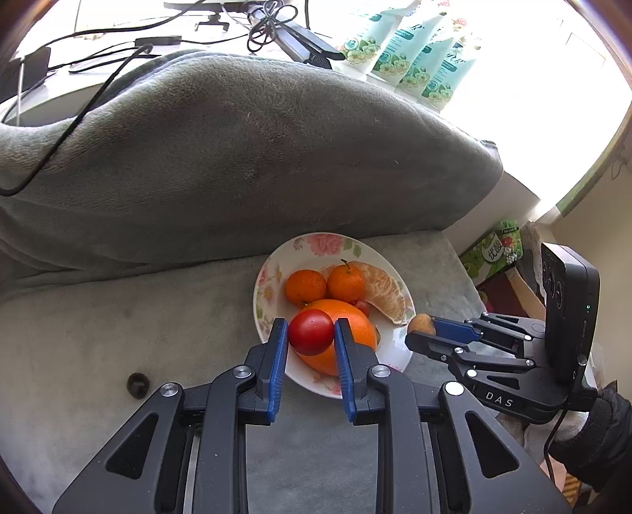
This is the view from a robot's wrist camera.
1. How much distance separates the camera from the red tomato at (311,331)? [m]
0.109
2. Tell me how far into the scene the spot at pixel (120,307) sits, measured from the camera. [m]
0.180
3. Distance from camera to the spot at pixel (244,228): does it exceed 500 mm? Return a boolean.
false
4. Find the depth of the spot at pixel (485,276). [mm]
635
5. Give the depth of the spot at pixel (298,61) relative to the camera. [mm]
140
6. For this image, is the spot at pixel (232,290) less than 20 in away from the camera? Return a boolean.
true
